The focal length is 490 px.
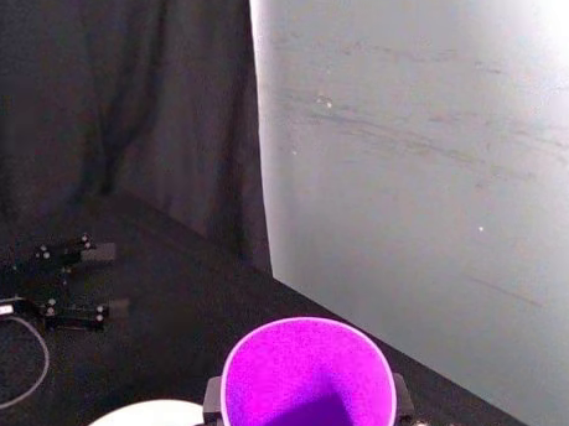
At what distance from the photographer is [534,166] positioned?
2.220 ft

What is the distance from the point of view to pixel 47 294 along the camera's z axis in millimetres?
442

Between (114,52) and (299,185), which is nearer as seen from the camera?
(114,52)

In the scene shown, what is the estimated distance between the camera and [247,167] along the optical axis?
0.96 metres

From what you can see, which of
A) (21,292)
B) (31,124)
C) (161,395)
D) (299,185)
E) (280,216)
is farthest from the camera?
(280,216)

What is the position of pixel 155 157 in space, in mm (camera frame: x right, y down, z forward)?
(-262, -112, 987)

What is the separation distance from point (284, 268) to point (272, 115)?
356 millimetres

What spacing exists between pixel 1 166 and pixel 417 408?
73.5 cm

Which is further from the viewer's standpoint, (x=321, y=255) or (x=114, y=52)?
(x=321, y=255)

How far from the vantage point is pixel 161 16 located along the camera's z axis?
890mm

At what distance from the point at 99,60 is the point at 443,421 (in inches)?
30.35

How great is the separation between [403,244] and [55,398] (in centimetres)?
60.6

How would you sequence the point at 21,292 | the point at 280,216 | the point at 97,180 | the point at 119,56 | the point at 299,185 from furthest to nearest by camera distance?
the point at 280,216, the point at 299,185, the point at 97,180, the point at 119,56, the point at 21,292

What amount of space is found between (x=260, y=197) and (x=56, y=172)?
385 mm

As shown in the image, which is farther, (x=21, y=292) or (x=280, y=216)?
(x=280, y=216)

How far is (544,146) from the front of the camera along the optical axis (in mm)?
660

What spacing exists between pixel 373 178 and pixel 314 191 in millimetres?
154

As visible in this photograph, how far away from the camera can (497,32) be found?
0.66 metres

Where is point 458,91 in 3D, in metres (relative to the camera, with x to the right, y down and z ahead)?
(0.256, -0.180, 0.726)

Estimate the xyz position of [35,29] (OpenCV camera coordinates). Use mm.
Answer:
(-399, -295, 767)

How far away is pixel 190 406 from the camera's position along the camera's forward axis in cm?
37.4

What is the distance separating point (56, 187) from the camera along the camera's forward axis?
34.67 inches

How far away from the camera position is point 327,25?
863 mm
